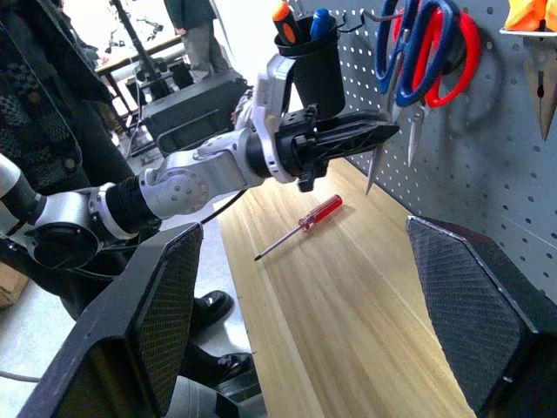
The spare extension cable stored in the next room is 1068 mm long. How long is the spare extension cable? The spare extension cable is 1068 mm long.
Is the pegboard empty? No, there are scissors and other things hanging on it.
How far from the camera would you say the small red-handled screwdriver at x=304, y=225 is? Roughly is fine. 561 millimetres.
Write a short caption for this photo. A robot arm reaches over a wooden workbench beside a pegboard hung with tools.
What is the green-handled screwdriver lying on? The screwdriver's handle is red, not green, and it is lying on a wooden surface.
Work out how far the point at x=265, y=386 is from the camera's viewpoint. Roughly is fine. 388 millimetres.
